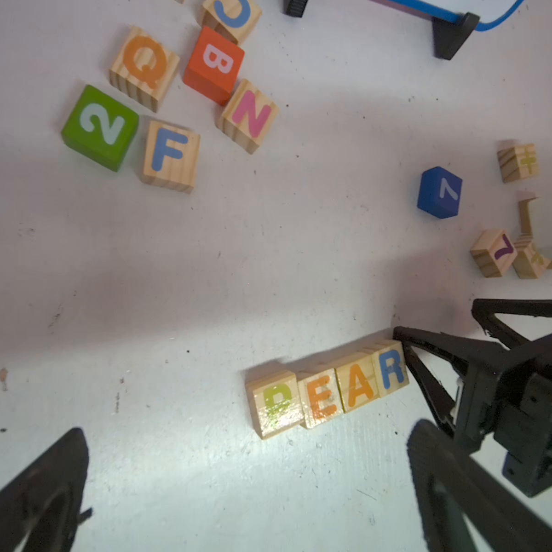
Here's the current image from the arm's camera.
<question>If the photo is cropped starting at the upper edge, would the plain blue cube at (441, 185) be removed before the block at (144, 67)?</question>
<answer>No.</answer>
<question>If you reflected this image in a mirror held along its bottom edge, would the reflection show the blue letter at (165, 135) to the left or right of the plain blue cube at (441, 185)?</question>
<answer>Left.</answer>
<question>In this photo, which edge of the plain blue cube at (441, 185) faces toward the blue letter: right or left?</question>
<answer>Left.</answer>
